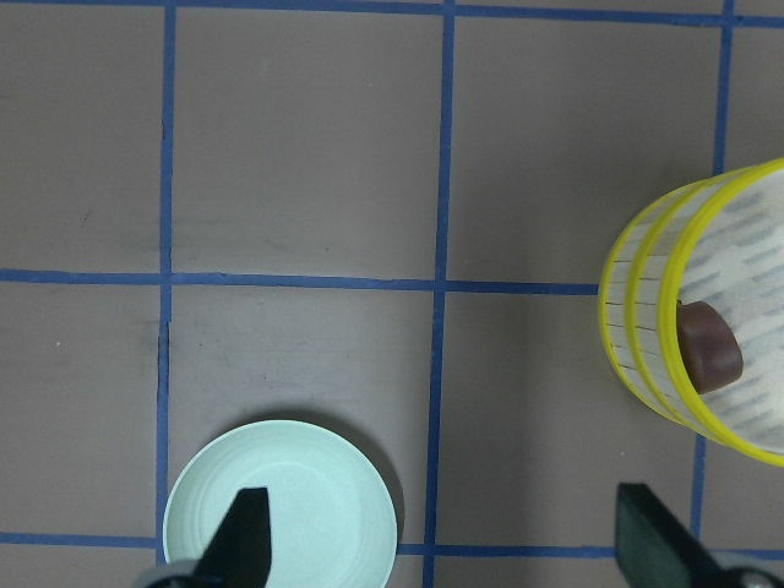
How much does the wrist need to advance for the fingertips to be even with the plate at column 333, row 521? 329 mm more.
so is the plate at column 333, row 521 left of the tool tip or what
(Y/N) Y.
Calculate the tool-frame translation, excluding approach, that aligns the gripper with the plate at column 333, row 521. It's 70 mm left and 182 mm down.
